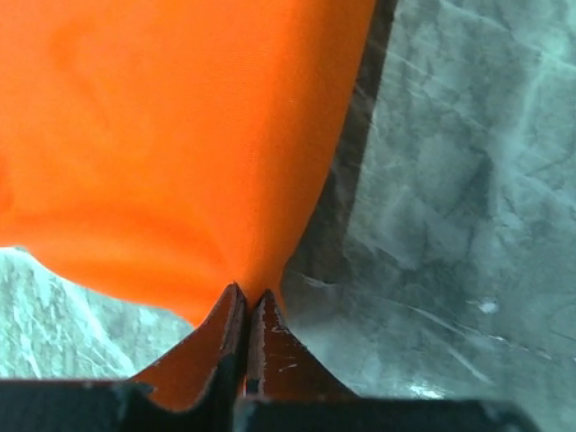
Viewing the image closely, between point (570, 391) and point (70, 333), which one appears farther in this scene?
point (70, 333)

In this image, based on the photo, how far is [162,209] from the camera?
19.4 centimetres

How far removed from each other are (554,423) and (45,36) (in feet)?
0.78

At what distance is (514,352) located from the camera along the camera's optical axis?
0.14 meters

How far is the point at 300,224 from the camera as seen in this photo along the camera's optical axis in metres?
0.17

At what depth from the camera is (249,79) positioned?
0.551ft

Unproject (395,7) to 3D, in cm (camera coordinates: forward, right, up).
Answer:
(15.3, 3.2, 6.3)

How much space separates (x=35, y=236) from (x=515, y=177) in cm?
19.9

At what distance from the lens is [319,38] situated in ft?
0.50

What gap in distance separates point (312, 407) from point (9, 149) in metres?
0.24

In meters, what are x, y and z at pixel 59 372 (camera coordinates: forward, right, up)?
(0.242, -0.115, -0.079)

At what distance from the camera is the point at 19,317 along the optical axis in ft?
0.83

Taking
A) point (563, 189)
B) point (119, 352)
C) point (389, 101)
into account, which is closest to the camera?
point (563, 189)

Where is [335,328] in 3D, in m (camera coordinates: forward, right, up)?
(0.170, 0.016, -0.038)

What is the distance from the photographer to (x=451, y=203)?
14.9cm

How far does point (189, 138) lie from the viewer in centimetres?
18.4

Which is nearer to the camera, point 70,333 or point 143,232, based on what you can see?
point 143,232

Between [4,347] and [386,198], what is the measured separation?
22.7 cm

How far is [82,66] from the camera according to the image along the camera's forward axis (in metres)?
0.21

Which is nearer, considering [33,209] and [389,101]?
[389,101]

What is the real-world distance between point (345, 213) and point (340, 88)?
0.130ft

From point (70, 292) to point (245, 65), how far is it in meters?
0.14

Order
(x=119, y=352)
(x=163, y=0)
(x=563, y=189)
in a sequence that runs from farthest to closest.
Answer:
(x=119, y=352)
(x=163, y=0)
(x=563, y=189)
